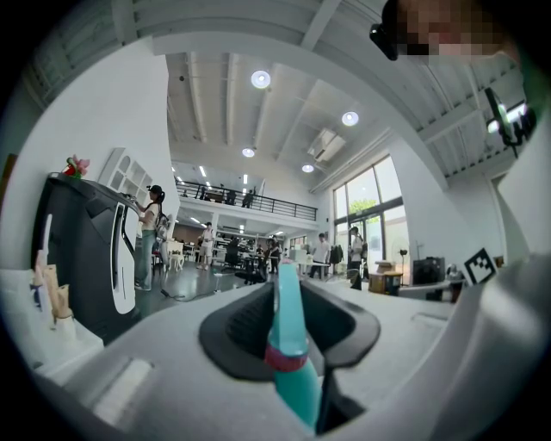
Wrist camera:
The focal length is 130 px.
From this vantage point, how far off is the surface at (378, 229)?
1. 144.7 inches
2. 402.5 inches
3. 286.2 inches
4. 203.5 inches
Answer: 1
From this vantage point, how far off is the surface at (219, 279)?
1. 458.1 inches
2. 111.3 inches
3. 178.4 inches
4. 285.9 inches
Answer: 2
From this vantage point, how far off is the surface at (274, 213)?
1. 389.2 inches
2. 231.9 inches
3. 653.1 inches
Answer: 2
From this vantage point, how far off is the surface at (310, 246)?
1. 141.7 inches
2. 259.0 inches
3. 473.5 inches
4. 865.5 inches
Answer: 2
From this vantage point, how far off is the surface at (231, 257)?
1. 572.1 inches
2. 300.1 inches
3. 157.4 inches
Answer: 3
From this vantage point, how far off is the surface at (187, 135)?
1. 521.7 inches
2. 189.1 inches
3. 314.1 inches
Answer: 2
